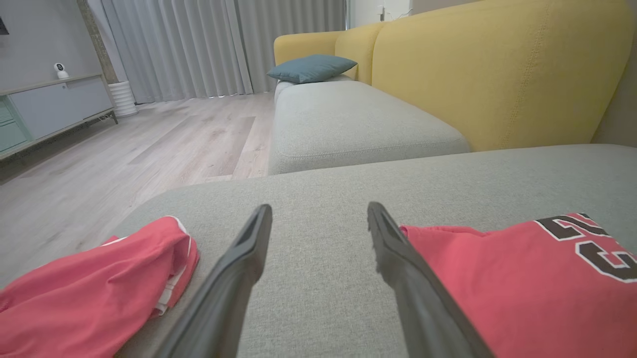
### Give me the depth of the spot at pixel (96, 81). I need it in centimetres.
Depth: 219.8 centimetres.

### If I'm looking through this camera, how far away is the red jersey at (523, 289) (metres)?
Around 0.169 metres.

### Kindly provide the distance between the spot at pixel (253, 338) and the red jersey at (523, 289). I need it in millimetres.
It's about 208 millimetres.

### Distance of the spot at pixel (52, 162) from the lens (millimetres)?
The spot at pixel (52, 162) sits about 1613 millimetres away.

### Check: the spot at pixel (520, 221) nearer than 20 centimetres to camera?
no

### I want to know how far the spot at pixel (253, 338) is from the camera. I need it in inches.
7.7 inches.

